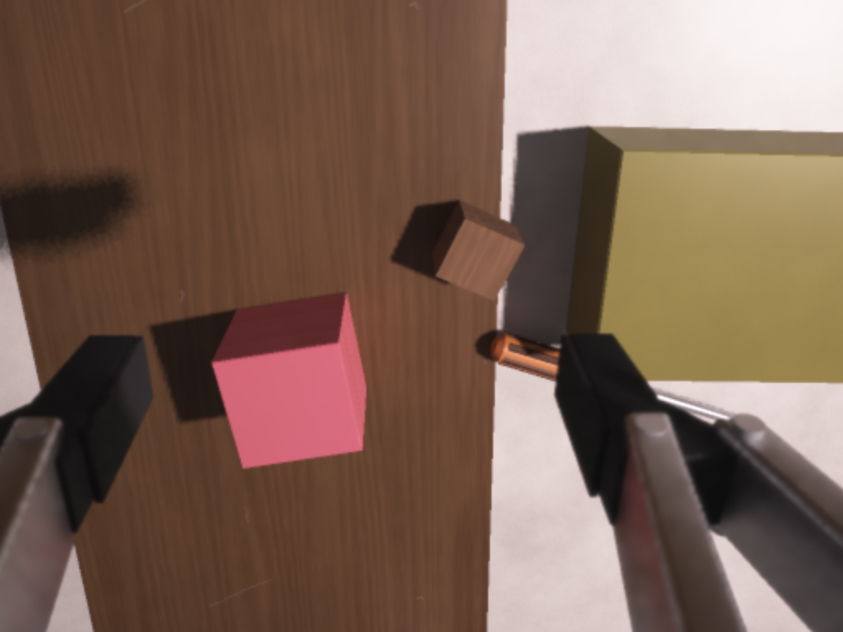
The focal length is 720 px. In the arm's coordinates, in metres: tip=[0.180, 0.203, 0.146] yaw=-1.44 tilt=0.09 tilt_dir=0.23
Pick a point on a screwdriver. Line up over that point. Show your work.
Screwdriver: at (545, 365)
Going straight down, the gripper lands at: (376, 152)
Gap right in the picture ≈ 0.079 m
Gap up in the picture ≈ -0.098 m
Picture right, in the arm's axes = (cos(yaw), sin(yaw)) = (cos(-1.44), sin(-1.44)) = (0.130, -0.991)
Picture up, in the arm's axes = (-sin(yaw), cos(yaw)) = (0.991, 0.130)
Move = gap right × picture right + gap up × picture up = 0.079 × (0.130, -0.991) + (-0.098) × (0.991, 0.130) = (-0.087, -0.091) m
Target = tip + move = (0.180, 0.203) + (-0.087, -0.091) = (0.093, 0.112) m
Length of the move = √((-0.087)² + (-0.091)²) = 0.126 m
Already lined up (within 0.02 m)? 0.126 ≥ 0.02, so no
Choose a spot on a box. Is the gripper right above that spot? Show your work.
Box: at (738, 249)
Going straight down, the gripper lands at: (376, 152)
Gap right in the picture ≈ 0.144 m
Gap up in the picture ≈ -0.028 m
Picture right, in the arm's axes = (cos(yaw), sin(yaw)) = (cos(-1.44), sin(-1.44)) = (0.130, -0.991)
Picture up, in the arm's axes = (-sin(yaw), cos(yaw)) = (0.991, 0.130)
Move = gap right × picture right + gap up × picture up = 0.144 × (0.130, -0.991) + (-0.028) × (0.991, 0.130) = (-0.009, -0.146) m
Target = tip + move = (0.180, 0.203) + (-0.009, -0.146) = (0.171, 0.057) m
Length of the move = √((-0.009)² + (-0.146)²) = 0.146 m
Lined up (within 0.02 m)? 0.146 ≥ 0.02, so no
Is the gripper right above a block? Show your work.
Block: at (477, 251)
Going straight down, the gripper lands at: (376, 152)
Gap right in the picture ≈ 0.043 m
Gap up in the picture ≈ -0.036 m
Picture right, in the arm's axes = (cos(yaw), sin(yaw)) = (cos(-1.44), sin(-1.44)) = (0.130, -0.991)
Picture up, in the arm's axes = (-sin(yaw), cos(yaw)) = (0.991, 0.130)
Move = gap right × picture right + gap up × picture up = 0.043 × (0.130, -0.991) + (-0.036) × (0.991, 0.130) = (-0.030, -0.047) m
Target = tip + move = (0.180, 0.203) + (-0.030, -0.047) = (0.150, 0.156) m
Length of the move = √((-0.030)² + (-0.047)²) = 0.056 m
Lined up (within 0.02 m)? 0.056 ≥ 0.02, so no
